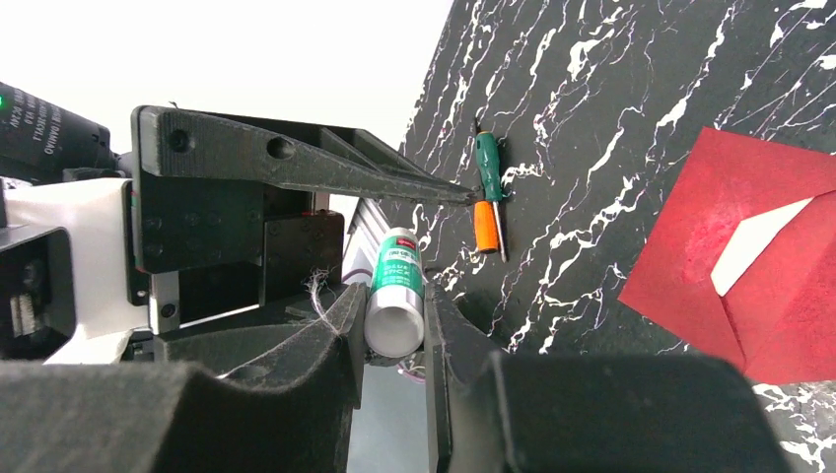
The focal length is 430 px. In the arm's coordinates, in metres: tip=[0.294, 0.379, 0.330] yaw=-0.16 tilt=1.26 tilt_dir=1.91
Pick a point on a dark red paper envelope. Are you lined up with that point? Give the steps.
Dark red paper envelope: pixel (764, 327)
Spot straight below the gripper: (396, 291)
Gap right in the picture: about 0.012 m
Gap up in the picture: about -0.029 m
Picture right, in the arm's axes = (cos(yaw), sin(yaw)) = (cos(-0.16), sin(-0.16)) = (0.987, -0.159)
Picture up, in the arm's axes = (-sin(yaw), cos(yaw)) = (0.159, 0.987)
Move = gap right * picture right + gap up * picture up = 0.012 * (0.987, -0.159) + (-0.029) * (0.159, 0.987) = (0.007, -0.031) m
New position = tip + move = (0.294, 0.379) + (0.007, -0.031) = (0.301, 0.348) m
Length of the move = sqrt(0.007^2 + (-0.031)^2) = 0.032 m
Lined up (within 0.02 m)? 0.032 >= 0.02, so no
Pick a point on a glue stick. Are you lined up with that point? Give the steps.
Glue stick: pixel (392, 330)
Spot straight below the gripper: (396, 291)
Gap right in the picture: about 0.013 m
Gap up in the picture: about -0.012 m
Picture right, in the arm's axes = (cos(yaw), sin(yaw)) = (cos(-0.16), sin(-0.16)) = (0.987, -0.159)
Picture up, in the arm's axes = (-sin(yaw), cos(yaw)) = (0.159, 0.987)
Move = gap right * picture right + gap up * picture up = 0.013 * (0.987, -0.159) + (-0.012) * (0.159, 0.987) = (0.011, -0.014) m
New position = tip + move = (0.294, 0.379) + (0.011, -0.014) = (0.305, 0.365) m
Length of the move = sqrt(0.011^2 + (-0.014)^2) = 0.018 m
Lined up (within 0.02 m)? 0.018 < 0.02, so yes
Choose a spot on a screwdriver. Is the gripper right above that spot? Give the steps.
Screwdriver: pixel (486, 142)
Spot straight below the gripper: (396, 291)
Gap right in the picture: about -0.240 m (measured in the arm's xy plane; from this camera angle, the point appears right of the landing spot)
Gap up in the picture: about 0.178 m
Picture right, in the arm's axes = (cos(yaw), sin(yaw)) = (cos(-0.16), sin(-0.16)) = (0.987, -0.159)
Picture up, in the arm's axes = (-sin(yaw), cos(yaw)) = (0.159, 0.987)
Move = gap right * picture right + gap up * picture up = -0.240 * (0.987, -0.159) + 0.178 * (0.159, 0.987) = (-0.209, 0.214) m
New position = tip + move = (0.294, 0.379) + (-0.209, 0.214) = (0.085, 0.593) m
Length of the move = sqrt((-0.209)^2 + 0.214^2) = 0.299 m
Lined up (within 0.02 m)? 0.299 >= 0.02, so no
